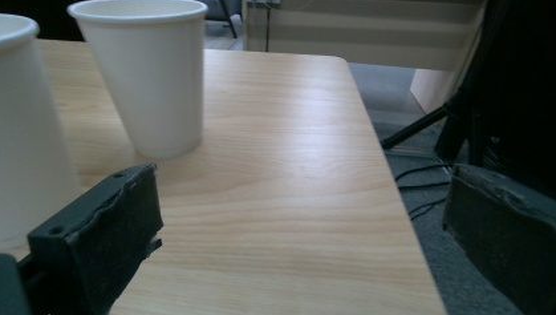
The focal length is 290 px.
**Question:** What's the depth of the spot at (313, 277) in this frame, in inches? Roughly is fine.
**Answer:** Around 6 inches.

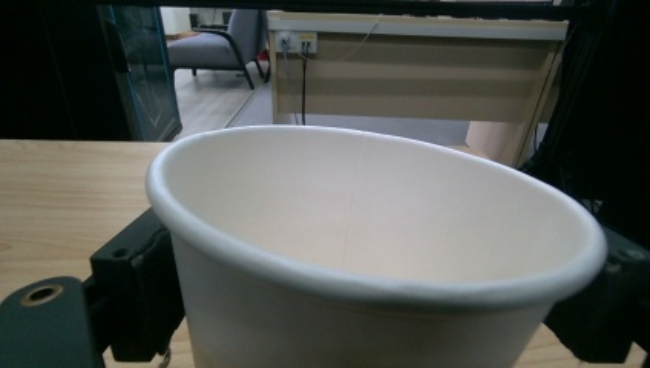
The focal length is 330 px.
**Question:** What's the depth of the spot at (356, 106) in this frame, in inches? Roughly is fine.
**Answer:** Around 59 inches.

